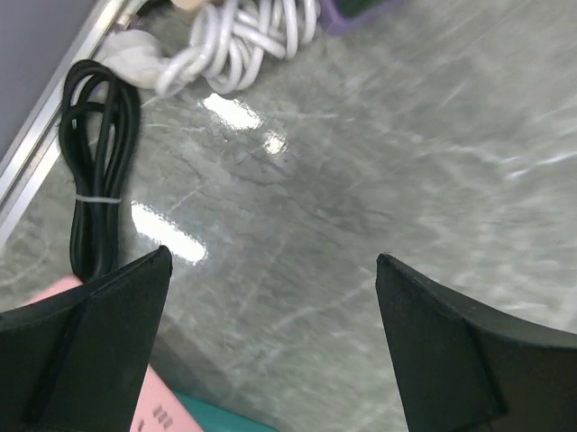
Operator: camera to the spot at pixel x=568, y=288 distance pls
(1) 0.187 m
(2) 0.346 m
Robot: 2
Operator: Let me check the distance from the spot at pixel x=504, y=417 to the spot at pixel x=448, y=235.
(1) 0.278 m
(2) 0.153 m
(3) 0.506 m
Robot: 1
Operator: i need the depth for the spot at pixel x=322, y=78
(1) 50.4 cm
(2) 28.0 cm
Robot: 2
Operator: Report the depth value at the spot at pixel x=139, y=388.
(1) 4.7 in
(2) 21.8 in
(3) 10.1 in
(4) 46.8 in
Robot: 1
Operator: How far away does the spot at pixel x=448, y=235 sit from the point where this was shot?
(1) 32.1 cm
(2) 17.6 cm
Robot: 1
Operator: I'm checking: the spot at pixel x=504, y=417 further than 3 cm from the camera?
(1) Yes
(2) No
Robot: 1
